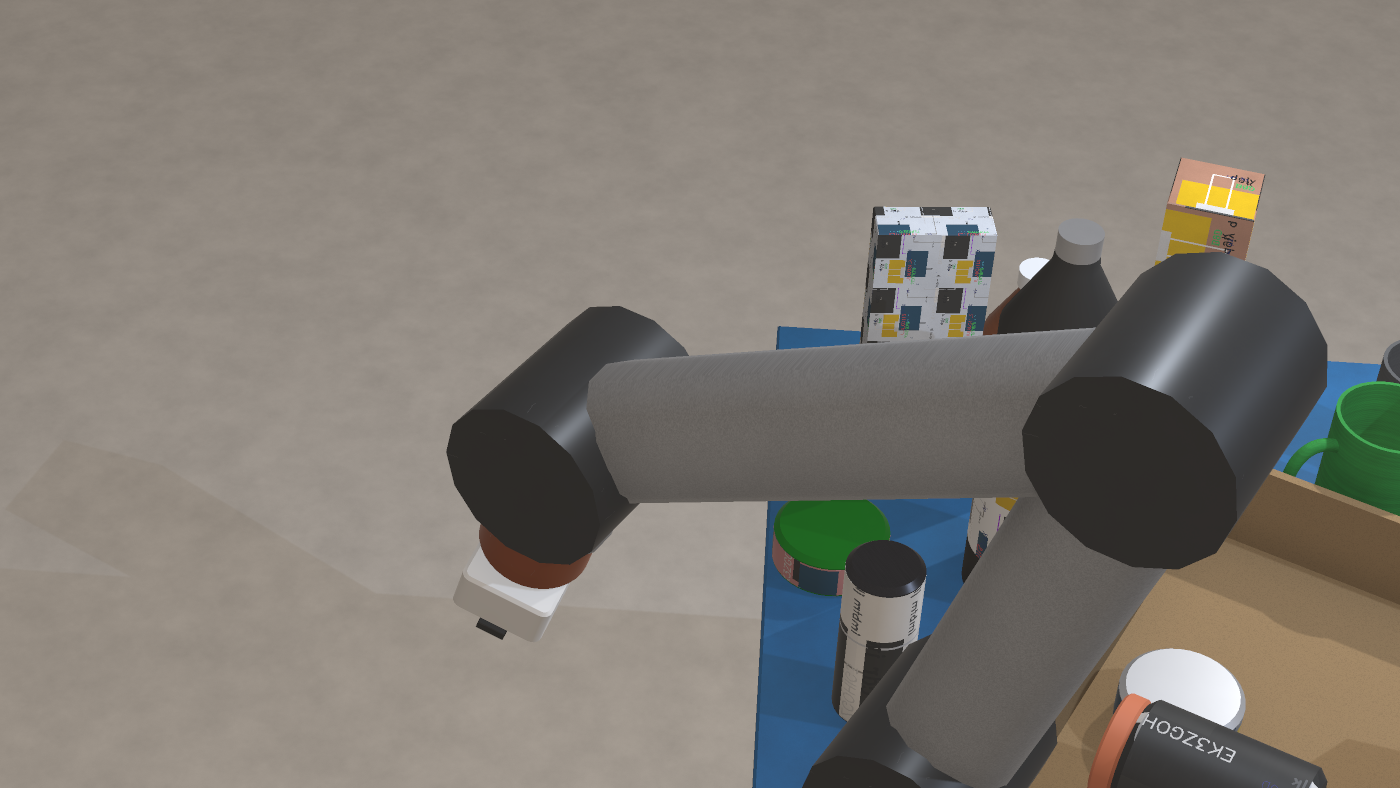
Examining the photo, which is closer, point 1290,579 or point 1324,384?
point 1324,384

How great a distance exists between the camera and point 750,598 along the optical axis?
2.879 meters

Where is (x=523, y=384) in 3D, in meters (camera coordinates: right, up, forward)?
(-0.097, 0.005, 1.240)

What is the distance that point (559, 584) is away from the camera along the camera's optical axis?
1346 millimetres

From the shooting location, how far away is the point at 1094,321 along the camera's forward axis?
1.470 meters

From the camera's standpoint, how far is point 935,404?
1083 mm

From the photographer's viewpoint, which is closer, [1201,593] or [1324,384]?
[1324,384]

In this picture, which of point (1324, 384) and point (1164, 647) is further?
point (1164, 647)

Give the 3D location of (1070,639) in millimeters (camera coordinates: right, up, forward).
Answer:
(183, -121, 1115)

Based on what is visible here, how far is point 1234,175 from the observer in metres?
1.730

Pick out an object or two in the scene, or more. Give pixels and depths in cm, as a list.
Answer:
- can (875, 618): 146.5 cm

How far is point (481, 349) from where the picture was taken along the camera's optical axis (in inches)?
128.09

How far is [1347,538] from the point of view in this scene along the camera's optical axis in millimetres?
1636

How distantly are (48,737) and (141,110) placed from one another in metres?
1.371

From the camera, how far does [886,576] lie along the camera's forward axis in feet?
4.788

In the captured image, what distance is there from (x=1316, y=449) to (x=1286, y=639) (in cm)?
14.0

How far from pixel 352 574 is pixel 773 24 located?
1.528 m

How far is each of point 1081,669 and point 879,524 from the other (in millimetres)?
505
